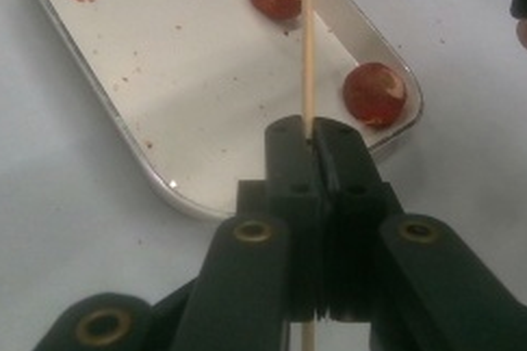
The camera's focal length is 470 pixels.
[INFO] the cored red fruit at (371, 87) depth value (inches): 8.4
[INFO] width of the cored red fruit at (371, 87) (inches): 1.1
